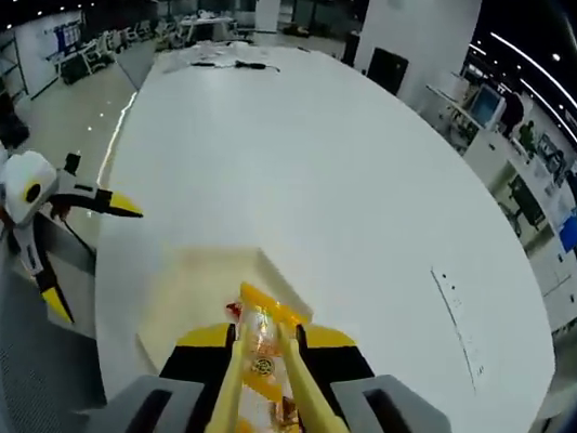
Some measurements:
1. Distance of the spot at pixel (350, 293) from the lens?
In this image, the depth of the spot at pixel (350, 293) is roughly 0.324 m.
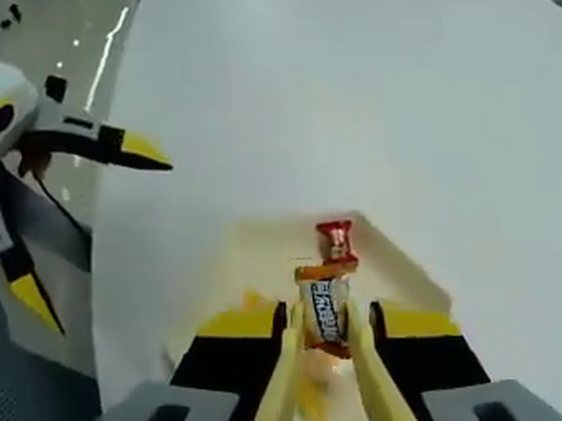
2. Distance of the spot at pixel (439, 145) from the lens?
In this image, the depth of the spot at pixel (439, 145) is roughly 0.387 m.
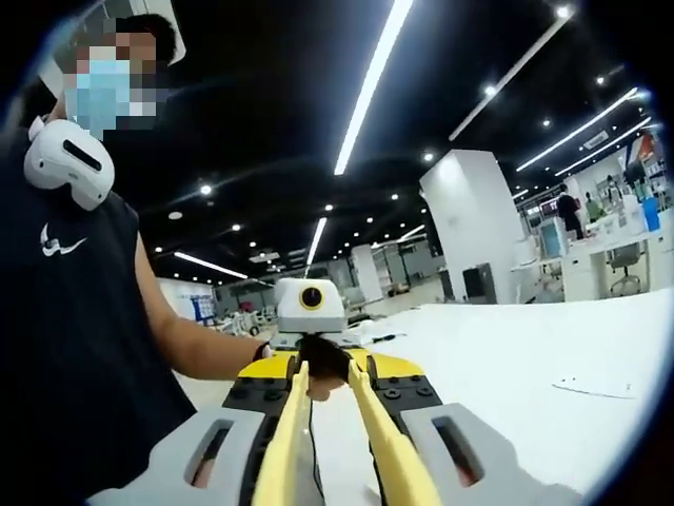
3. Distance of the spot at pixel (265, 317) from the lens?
In this image, the depth of the spot at pixel (265, 317) is roughly 6.209 m.
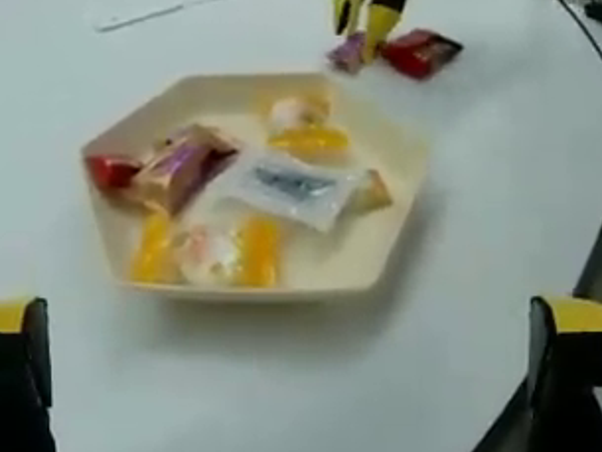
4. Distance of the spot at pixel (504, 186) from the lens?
In this image, the depth of the spot at pixel (504, 186) is roughly 0.275 m.
